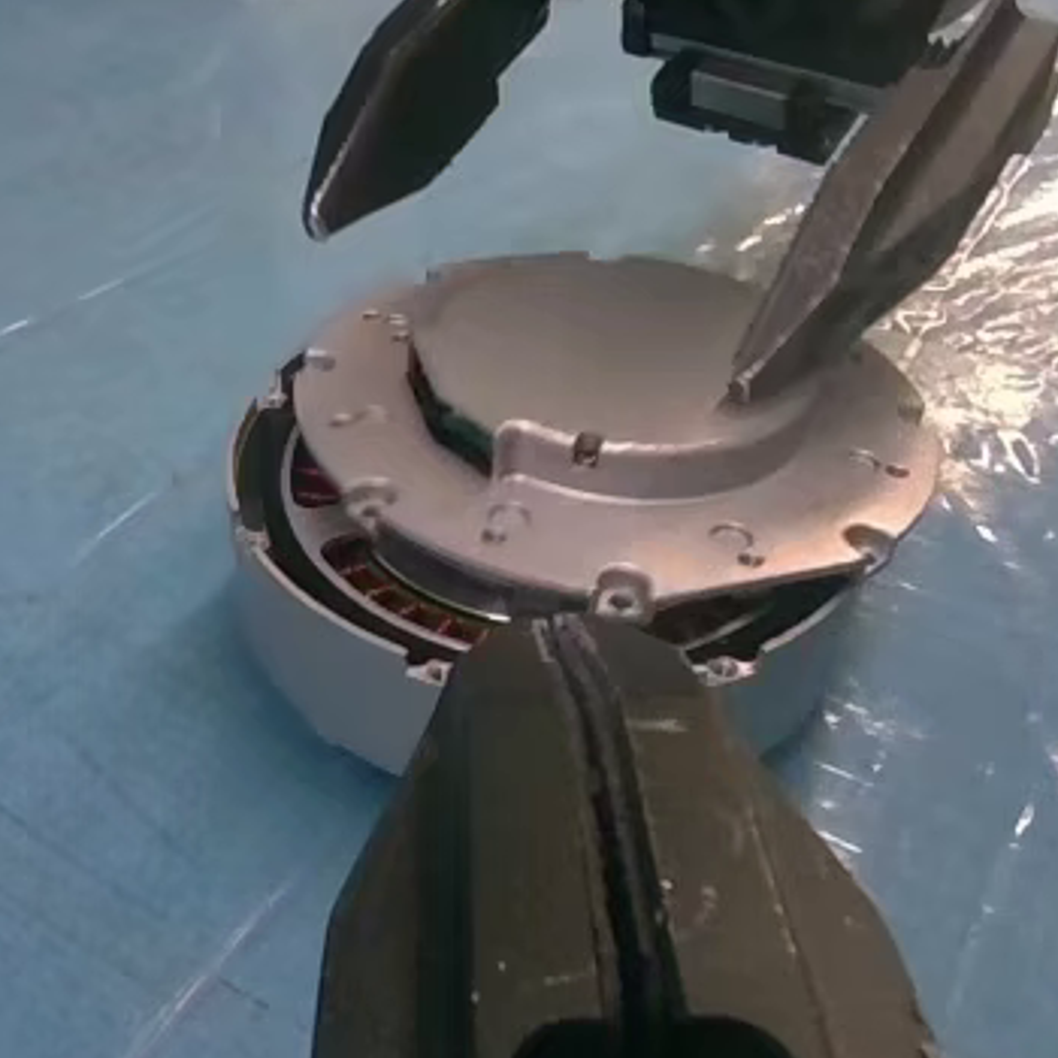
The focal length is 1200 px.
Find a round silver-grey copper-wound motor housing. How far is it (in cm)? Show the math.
Position in the image: (512, 436)
Endpoints: (236, 524), (933, 489)
Span in pixels = sqrt((933 - 236)^2 + (524 - 489)^2) = 698 px
Actual span ≈ 9.1 cm
Depth = focal length * actual span / span in pixels = 1200 * 9.1 / 698 = 15.6 cm
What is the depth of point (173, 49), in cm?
40.7
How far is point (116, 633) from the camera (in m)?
0.190
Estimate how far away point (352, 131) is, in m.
0.193
